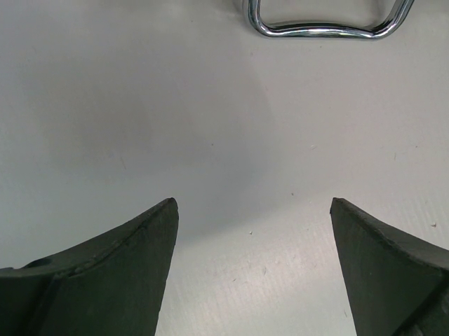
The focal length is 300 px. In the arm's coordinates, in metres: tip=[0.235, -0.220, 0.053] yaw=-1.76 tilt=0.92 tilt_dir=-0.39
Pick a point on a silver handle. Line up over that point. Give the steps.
Silver handle: pixel (302, 29)
Spot straight below the gripper: (237, 197)
Error right in the image ≈ 0.044 m
Error up in the image ≈ 0.111 m
Image right, in the arm's axes = (cos(yaw), sin(yaw)) = (cos(-1.76), sin(-1.76)) = (-0.188, -0.982)
Image up, in the arm's axes = (-sin(yaw), cos(yaw)) = (0.982, -0.188)
Move = error right × image right + error up × image up = 0.044 × (-0.188, -0.982) + 0.111 × (0.982, -0.188) = (0.101, -0.064) m
Target = tip + move = (0.235, -0.220) + (0.101, -0.064) = (0.336, -0.284) m
Length of the move = √(0.101² + (-0.064)²) = 0.120 m
Lined up already (within 0.02 m)? 0.120 ≥ 0.02, so no
